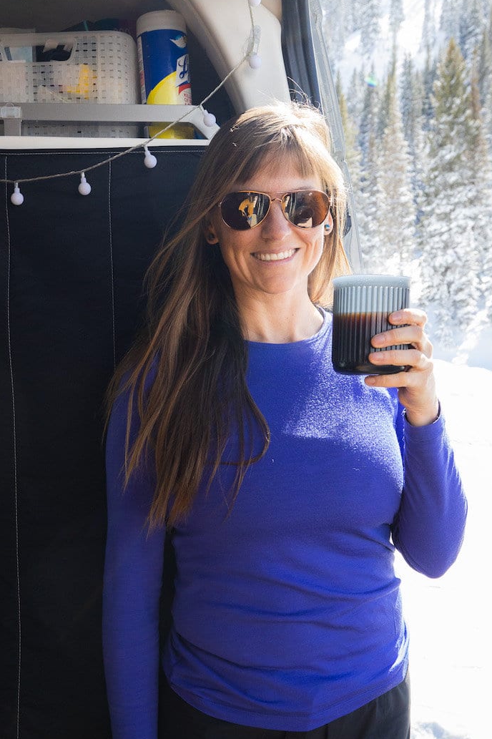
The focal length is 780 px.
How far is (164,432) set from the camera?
1195 mm

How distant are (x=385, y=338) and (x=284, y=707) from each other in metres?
0.57

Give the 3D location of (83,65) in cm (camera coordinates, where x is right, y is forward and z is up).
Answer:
(-36, 178, 66)

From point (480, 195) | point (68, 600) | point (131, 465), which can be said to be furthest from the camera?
point (480, 195)

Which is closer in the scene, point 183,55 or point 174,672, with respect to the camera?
point 174,672

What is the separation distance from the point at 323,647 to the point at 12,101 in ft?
4.34

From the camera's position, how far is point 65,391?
5.30ft

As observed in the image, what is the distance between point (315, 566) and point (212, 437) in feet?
0.83

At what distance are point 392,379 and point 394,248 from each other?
16767 mm

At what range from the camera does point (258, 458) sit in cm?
117

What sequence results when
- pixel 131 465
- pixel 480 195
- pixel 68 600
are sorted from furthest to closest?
1. pixel 480 195
2. pixel 68 600
3. pixel 131 465

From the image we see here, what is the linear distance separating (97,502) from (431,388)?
765 mm

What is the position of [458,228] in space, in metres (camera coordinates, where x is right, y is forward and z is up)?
(4.56, 17.57, 2.97)

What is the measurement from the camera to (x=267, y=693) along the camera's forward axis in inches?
44.6

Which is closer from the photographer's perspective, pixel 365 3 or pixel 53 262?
pixel 53 262

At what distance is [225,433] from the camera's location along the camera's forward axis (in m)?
1.19

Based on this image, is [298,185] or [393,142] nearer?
[298,185]

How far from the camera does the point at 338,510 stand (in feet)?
3.83

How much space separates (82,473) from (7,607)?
324 mm

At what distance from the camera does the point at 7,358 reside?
5.29 ft

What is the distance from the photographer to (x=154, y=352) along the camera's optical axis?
131cm

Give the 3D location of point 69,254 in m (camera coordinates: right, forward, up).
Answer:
(-0.37, 1.66, 0.24)

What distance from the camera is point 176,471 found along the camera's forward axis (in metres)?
1.17
